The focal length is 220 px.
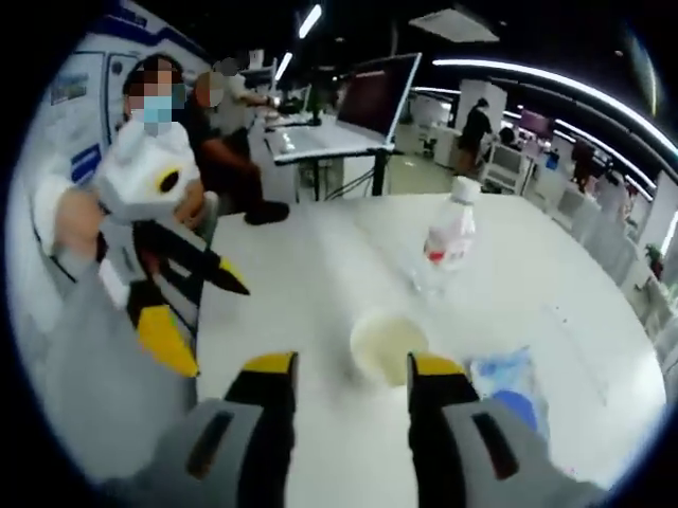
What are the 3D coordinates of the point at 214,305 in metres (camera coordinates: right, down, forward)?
(-0.194, 0.070, 0.272)

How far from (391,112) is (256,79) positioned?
4564 millimetres

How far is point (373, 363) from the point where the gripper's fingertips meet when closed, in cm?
4.5

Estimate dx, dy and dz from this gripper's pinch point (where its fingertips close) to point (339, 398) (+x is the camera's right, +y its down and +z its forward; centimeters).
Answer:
(-2.1, 9.3, 7.1)

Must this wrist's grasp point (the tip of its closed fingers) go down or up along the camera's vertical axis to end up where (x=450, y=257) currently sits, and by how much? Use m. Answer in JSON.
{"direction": "up", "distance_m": 0.055}

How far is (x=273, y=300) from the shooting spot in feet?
0.960

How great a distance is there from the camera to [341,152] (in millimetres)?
415

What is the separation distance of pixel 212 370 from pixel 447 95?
6.144 meters

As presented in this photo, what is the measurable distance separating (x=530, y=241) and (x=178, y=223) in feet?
2.485

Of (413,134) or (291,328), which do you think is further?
(413,134)

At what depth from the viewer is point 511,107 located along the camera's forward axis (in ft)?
10.310

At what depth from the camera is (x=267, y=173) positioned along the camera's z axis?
4.629 feet

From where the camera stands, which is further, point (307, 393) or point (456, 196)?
point (456, 196)

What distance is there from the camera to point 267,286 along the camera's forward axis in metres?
0.311

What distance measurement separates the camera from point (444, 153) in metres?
3.467

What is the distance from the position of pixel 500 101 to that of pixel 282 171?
5.312 m

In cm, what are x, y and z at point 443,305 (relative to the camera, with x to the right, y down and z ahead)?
(14.0, 7.2, 30.4)

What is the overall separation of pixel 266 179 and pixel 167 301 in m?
1.399

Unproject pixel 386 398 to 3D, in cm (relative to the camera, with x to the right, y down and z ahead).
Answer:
(4.0, 15.1, 20.0)

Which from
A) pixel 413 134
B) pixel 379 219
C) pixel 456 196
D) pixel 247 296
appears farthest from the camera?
pixel 413 134

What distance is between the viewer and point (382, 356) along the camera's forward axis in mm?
169

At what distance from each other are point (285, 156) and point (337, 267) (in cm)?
23.1

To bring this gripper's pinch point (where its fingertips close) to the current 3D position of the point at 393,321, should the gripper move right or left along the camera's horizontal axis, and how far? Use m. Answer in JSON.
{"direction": "right", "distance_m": 0.030}

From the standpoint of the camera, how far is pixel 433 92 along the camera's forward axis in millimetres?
4112

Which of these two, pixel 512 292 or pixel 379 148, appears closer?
pixel 512 292

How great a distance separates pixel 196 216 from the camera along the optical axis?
0.624m

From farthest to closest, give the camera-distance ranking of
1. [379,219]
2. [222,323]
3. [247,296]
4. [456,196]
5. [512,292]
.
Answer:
[379,219]
[512,292]
[247,296]
[222,323]
[456,196]
